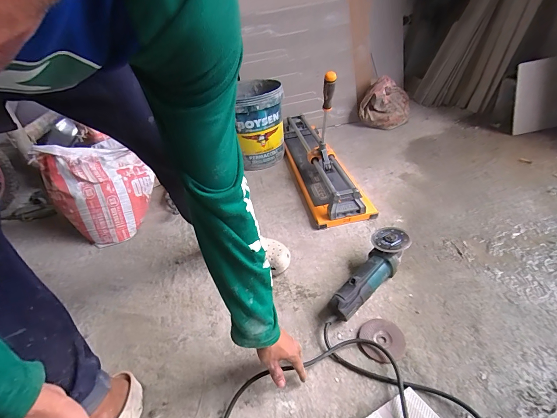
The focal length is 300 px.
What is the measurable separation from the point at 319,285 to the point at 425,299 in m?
0.263

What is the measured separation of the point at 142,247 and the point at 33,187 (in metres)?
0.684

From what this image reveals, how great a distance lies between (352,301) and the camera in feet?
2.293

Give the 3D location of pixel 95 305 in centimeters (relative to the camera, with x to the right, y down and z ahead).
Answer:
(-50.9, 26.7, 85.0)

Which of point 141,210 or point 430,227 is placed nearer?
point 430,227

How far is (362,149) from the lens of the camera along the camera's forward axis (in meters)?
1.400

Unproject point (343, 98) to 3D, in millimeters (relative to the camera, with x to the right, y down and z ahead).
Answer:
(333, -569, 1563)

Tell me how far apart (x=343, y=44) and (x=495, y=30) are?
651 mm

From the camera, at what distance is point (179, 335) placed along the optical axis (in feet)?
2.443

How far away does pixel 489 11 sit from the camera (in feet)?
4.331

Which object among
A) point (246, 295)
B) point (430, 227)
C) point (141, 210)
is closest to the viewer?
point (246, 295)

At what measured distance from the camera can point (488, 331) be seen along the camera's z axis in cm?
66.6

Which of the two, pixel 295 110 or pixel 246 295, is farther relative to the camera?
pixel 295 110

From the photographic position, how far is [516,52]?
1221mm

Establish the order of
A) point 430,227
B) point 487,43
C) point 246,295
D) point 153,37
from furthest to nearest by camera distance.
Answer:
point 487,43
point 430,227
point 246,295
point 153,37

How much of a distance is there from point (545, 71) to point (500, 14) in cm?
38.7

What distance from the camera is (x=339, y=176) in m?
1.053

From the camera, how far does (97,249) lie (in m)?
1.055

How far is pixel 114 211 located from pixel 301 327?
0.740 metres

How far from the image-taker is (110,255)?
103.1 centimetres

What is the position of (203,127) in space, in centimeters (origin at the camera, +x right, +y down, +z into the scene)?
(-7.6, -8.3, 31.1)

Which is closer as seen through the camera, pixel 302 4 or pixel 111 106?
pixel 111 106

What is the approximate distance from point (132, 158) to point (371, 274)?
916 mm
